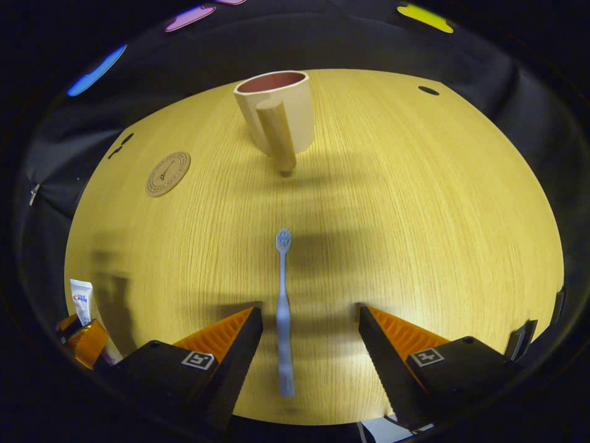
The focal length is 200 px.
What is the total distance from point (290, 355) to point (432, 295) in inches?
5.46

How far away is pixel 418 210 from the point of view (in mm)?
170

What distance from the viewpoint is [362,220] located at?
0.175 m

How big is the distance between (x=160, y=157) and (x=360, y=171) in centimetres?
32.8

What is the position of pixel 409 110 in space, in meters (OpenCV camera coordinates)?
(0.190, -0.219, 0.244)

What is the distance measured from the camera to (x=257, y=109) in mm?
123

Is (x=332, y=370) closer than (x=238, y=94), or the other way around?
(x=332, y=370)

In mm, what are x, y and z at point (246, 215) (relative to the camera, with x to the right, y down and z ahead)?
(-49, -7, 195)

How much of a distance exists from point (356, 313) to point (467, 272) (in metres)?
0.124

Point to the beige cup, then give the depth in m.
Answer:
(276,117), 0.129 m

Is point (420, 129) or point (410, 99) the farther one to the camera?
point (410, 99)

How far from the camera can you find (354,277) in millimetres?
154

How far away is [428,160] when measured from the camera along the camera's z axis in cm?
19.4

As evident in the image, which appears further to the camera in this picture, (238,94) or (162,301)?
(162,301)

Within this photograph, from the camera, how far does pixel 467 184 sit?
0.172m

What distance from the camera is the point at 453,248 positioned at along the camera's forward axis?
146mm

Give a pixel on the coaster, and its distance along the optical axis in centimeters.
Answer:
[168,174], 24.4 centimeters

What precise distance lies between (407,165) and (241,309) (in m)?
0.245

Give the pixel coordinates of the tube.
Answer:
(81, 299)

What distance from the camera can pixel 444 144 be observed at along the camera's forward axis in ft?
0.668

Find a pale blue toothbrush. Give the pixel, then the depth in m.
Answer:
(283, 307), 0.149 m
